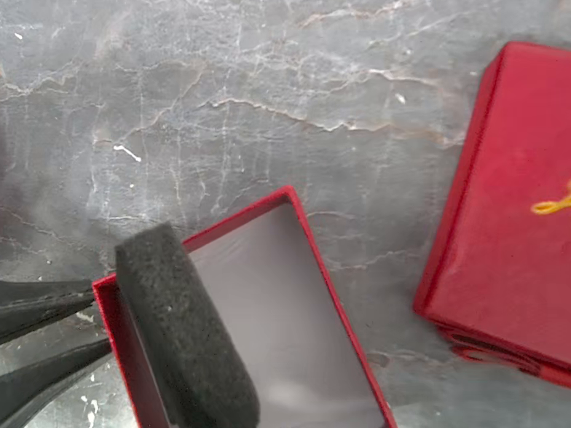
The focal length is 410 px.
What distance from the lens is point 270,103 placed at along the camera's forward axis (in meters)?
0.174

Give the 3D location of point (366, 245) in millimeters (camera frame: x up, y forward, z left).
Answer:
(-11, 165, -28)

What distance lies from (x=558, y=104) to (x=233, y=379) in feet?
0.401

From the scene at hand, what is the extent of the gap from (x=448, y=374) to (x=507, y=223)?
0.053 meters

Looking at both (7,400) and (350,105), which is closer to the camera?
(7,400)

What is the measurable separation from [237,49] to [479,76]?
9.2cm

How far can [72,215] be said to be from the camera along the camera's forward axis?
18.1 centimetres

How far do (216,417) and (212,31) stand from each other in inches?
5.91

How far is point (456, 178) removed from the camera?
6.05 inches

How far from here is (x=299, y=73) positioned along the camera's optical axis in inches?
6.83

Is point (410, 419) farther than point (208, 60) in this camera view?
No

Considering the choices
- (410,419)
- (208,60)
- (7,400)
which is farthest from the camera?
(208,60)

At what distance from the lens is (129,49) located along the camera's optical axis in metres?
0.184

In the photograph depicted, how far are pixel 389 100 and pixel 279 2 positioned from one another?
0.060 metres

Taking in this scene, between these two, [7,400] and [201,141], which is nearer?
[7,400]

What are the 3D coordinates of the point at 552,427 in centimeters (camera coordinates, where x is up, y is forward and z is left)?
(-6.4, 15.3, -8.3)

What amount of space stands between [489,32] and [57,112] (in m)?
0.185

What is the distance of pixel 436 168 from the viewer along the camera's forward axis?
0.539ft

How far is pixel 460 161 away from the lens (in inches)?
6.12

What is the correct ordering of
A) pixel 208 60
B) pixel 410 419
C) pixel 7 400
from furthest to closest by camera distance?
pixel 208 60, pixel 410 419, pixel 7 400

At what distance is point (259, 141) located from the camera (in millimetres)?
173

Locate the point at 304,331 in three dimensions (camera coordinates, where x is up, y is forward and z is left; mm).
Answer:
(-42, 161, -6)

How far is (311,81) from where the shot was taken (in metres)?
0.173
